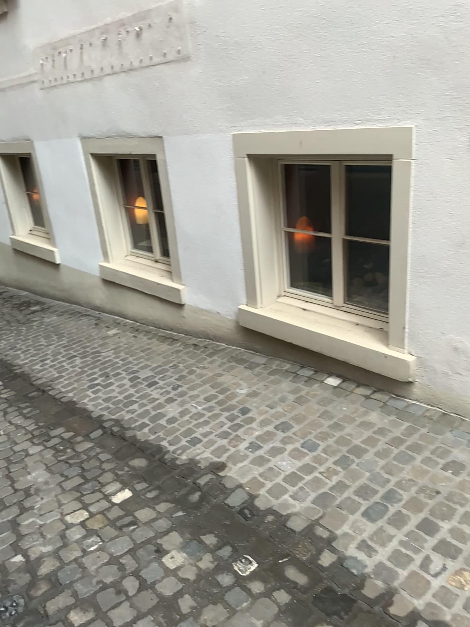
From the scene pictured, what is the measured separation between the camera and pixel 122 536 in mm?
2191

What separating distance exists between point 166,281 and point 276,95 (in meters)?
2.03

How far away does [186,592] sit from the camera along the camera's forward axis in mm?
1900

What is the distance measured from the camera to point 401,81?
7.89ft

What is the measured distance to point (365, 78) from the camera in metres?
2.54

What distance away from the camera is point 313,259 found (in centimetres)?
409

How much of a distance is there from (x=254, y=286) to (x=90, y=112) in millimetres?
2409

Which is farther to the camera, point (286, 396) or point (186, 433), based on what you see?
point (286, 396)

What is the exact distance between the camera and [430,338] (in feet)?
8.85

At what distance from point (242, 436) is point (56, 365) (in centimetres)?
214

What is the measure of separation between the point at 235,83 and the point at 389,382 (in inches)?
80.0

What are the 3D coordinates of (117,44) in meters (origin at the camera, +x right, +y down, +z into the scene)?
(-0.91, -2.05, 4.09)

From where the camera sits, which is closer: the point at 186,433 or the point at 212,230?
the point at 186,433

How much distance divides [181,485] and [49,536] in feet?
2.00

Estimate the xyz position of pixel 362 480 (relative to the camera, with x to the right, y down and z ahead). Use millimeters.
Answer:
(579, 782, 2361)

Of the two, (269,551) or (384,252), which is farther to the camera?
(384,252)

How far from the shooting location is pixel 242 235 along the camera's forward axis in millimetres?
3570

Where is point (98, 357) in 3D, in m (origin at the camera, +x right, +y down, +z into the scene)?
(-1.12, 0.42, 4.30)

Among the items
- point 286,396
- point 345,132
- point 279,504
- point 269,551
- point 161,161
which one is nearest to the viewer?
point 269,551

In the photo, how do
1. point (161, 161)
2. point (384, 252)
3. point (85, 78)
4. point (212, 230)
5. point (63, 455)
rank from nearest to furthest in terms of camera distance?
point (63, 455), point (384, 252), point (212, 230), point (161, 161), point (85, 78)

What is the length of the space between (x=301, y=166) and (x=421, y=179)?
1.28 meters

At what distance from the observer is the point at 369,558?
1.97m

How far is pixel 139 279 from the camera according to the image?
4.92 metres
